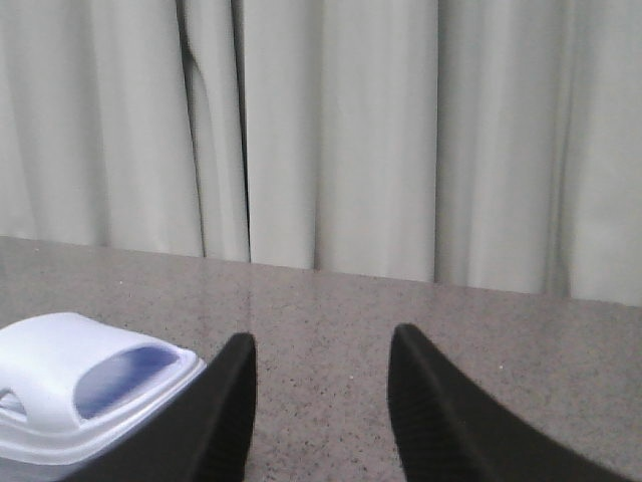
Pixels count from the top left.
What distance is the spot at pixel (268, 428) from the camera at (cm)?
36.4 cm.
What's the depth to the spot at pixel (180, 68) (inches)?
26.9 in.
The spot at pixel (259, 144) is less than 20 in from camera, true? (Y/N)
N.
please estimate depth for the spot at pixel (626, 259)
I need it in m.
0.601 m.
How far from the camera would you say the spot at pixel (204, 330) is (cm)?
50.9 cm.
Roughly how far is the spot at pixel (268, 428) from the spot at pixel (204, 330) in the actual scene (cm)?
17.2 cm.
